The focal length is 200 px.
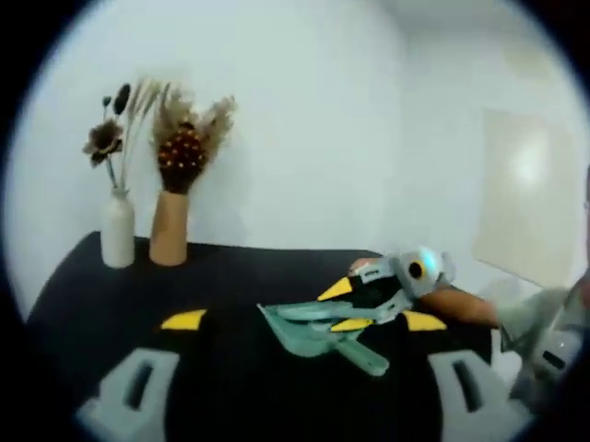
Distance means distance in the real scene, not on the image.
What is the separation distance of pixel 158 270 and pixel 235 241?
279 millimetres

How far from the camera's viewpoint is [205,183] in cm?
44.7

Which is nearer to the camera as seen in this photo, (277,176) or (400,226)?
(277,176)

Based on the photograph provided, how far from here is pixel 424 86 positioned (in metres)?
0.771

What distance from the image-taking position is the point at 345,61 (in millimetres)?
579

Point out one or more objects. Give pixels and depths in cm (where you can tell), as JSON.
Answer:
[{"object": "teal broom", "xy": [318, 311], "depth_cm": 24.9}, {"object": "white vase", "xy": [117, 232]}, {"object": "teal dustpan", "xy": [300, 339], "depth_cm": 21.4}, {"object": "black tabletop", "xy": [230, 276], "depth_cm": 36.2}]

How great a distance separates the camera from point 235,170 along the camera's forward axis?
488 mm

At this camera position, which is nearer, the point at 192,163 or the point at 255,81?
the point at 192,163

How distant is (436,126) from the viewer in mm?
743

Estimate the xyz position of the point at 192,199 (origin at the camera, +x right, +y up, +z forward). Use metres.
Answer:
(-0.288, 0.062, 0.436)

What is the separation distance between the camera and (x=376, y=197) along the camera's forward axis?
36.29 inches

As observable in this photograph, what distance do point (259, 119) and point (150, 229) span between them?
41.9cm

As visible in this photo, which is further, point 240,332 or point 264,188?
point 264,188

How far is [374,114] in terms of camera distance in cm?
76.3

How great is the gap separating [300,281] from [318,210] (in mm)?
335

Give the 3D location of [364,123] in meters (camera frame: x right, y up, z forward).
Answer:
(0.262, 0.435, 0.737)

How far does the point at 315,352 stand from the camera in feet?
0.683

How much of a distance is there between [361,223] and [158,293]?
0.847m
